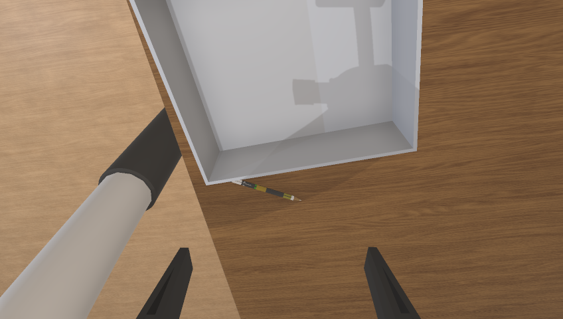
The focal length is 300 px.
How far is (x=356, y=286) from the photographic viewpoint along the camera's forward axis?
62.3 cm

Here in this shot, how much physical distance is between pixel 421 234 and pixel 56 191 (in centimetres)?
146.8

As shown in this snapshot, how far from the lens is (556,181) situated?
47.9 centimetres

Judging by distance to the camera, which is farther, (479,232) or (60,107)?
(60,107)

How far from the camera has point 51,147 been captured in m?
1.192

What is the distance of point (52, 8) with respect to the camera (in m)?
0.931

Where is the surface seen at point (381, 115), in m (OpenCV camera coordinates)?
(0.141, -0.061, 0.419)

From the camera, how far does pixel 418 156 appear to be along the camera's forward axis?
457 millimetres

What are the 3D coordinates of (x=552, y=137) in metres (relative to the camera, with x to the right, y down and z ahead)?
(0.400, -0.033, 0.438)

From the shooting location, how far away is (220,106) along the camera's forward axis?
413 mm

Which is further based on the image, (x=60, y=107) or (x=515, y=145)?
(x=60, y=107)

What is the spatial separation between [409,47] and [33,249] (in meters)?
1.923

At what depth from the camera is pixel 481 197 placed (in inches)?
19.57

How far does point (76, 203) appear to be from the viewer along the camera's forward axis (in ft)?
4.414

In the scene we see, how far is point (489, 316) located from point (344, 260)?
398 mm

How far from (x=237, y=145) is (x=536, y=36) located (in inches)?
16.19

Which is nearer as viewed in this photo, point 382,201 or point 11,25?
point 382,201
